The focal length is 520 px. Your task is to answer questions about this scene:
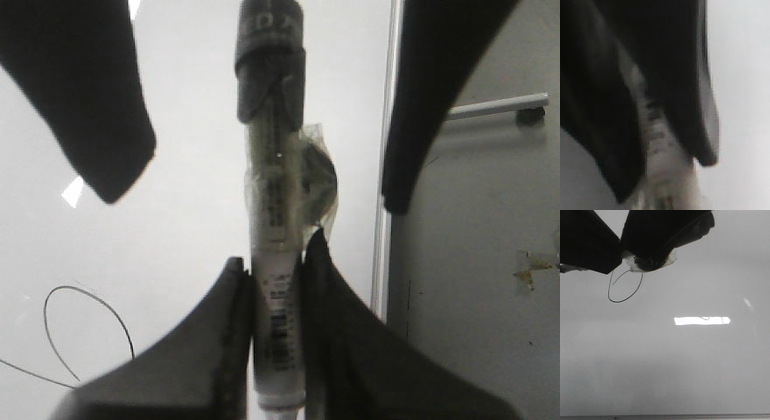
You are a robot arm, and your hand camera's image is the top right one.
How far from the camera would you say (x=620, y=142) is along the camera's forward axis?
139mm

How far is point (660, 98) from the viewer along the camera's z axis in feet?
0.418

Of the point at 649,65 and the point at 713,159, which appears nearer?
the point at 649,65

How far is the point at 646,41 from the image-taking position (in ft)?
0.367

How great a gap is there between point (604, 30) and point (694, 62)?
3.6 centimetres

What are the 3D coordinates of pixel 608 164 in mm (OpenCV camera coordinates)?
(-15, 16, 141)

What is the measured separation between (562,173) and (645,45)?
41.11 inches

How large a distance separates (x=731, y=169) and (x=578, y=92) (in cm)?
29.1

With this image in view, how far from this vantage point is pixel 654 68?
11.9 centimetres

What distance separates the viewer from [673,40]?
112 mm

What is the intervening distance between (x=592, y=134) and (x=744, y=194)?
0.903ft

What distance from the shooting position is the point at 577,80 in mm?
124

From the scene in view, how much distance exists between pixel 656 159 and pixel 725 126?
27.4 centimetres

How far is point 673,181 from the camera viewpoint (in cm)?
13.9

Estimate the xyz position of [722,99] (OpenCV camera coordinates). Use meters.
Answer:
(0.047, -0.005, 0.419)

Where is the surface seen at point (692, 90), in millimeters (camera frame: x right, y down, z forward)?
(6, -3, 124)

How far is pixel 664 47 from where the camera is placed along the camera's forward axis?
11.3cm

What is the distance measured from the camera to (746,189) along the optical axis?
1.281 ft

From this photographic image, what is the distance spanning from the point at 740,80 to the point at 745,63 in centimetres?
1.4
